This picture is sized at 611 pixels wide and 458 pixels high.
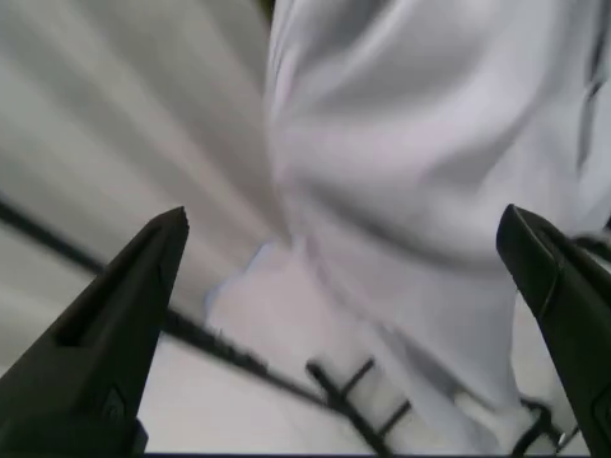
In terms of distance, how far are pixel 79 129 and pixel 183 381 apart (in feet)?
2.770

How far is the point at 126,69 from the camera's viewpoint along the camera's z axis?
0.933 m

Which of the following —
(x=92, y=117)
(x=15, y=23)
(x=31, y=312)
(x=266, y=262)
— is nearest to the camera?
(x=15, y=23)

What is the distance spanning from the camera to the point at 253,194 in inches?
50.69

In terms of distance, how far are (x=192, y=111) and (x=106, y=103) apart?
0.202 m

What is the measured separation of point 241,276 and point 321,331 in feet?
1.321

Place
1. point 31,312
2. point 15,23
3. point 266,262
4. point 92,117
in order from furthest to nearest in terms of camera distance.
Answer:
1. point 266,262
2. point 31,312
3. point 92,117
4. point 15,23

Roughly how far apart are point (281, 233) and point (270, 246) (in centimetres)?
11.7

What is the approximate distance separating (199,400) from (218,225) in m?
0.553

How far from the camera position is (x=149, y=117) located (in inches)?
40.33

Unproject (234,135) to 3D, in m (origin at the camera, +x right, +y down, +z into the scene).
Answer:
(-0.199, -0.267, 1.184)

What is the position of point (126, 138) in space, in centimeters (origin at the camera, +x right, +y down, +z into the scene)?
(-44.6, -22.9, 103.9)

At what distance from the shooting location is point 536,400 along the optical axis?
3.035 feet

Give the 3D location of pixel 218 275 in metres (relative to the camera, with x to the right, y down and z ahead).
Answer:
(-0.305, 0.164, 1.470)

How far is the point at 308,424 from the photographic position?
3.628ft

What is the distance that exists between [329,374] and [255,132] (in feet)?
2.373

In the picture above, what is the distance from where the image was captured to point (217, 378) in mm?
1312

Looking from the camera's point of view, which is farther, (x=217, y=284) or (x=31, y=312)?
(x=217, y=284)

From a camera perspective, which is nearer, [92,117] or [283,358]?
[92,117]

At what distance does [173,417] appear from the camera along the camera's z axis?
1302 millimetres

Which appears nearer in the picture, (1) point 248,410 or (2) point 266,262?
(1) point 248,410

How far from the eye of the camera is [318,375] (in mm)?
1143

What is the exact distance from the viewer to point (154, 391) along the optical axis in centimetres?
138.6
